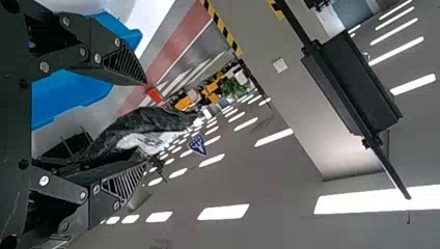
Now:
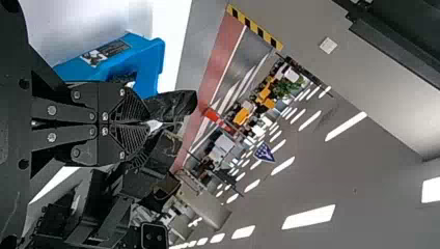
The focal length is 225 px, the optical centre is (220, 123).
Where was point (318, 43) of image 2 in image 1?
[272, 60]
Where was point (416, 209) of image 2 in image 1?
[307, 219]
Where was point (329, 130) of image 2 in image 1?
[260, 137]
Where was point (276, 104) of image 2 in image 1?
[220, 100]
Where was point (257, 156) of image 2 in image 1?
[191, 146]
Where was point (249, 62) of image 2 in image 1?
[206, 54]
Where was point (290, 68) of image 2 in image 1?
[241, 71]
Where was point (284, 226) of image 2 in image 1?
[200, 217]
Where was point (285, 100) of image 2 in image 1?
[229, 98]
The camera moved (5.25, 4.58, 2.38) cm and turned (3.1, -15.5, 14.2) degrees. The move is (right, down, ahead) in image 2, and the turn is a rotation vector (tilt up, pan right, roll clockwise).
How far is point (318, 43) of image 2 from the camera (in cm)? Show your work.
Same point in image 1: (272, 60)
Lens distortion: small
Corrected for the turn = (272, 60) rotated by (-3.1, 15.5, -14.2) degrees = (322, 48)
Parallax in y = 48 - 43 = 5 px, too small to triangulate
Depth ≈ 221.0 cm
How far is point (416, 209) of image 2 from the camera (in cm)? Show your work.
Same point in image 1: (307, 219)
Lens distortion: small
Corrected for the turn = (307, 219) rotated by (-3.1, 15.5, -14.2) degrees = (419, 215)
Parallax in y = 215 - 209 = 6 px, too small to triangulate
Depth ≈ 191.9 cm
